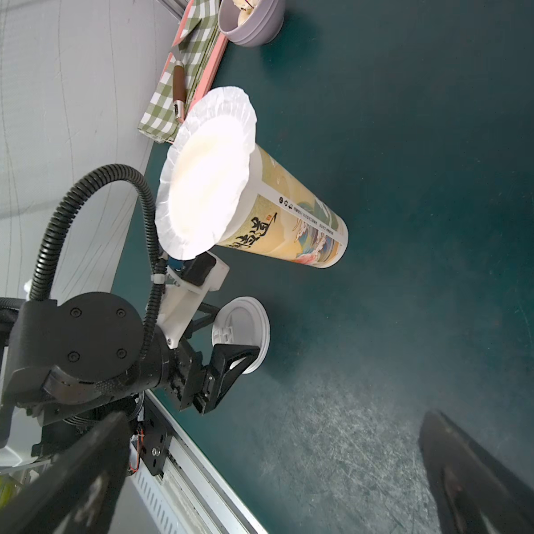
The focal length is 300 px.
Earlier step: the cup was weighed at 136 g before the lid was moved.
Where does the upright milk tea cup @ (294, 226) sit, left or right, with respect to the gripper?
Right
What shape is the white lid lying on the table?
Round
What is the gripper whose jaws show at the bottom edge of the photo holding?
Nothing
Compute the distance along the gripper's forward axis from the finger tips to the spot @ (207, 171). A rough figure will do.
Around 16 cm
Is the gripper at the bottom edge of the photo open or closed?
Open
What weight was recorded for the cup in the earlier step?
The cup was recorded at 136 g.
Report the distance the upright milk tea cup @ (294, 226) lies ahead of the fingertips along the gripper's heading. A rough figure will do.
Around 17 cm
